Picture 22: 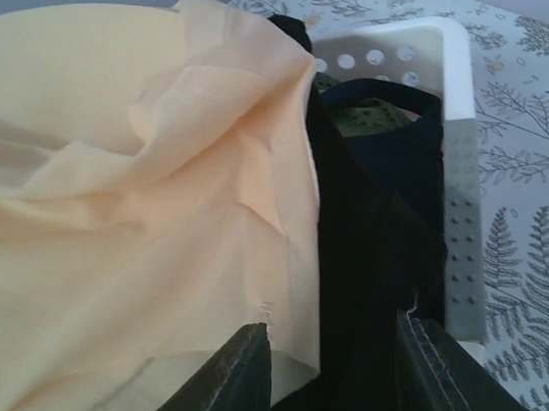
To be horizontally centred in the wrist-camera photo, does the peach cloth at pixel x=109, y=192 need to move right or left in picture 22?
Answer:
Right
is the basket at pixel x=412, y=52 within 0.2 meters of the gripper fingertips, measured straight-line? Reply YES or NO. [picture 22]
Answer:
YES
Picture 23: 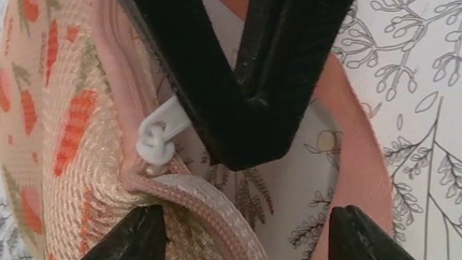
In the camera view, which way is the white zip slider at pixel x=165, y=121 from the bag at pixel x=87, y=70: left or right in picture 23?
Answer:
Right
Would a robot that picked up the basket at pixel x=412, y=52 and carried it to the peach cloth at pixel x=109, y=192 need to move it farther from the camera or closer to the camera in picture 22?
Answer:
Closer
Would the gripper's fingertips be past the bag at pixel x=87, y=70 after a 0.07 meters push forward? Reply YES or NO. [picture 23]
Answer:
YES
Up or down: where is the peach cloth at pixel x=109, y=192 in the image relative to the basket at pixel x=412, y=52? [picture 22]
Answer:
Down
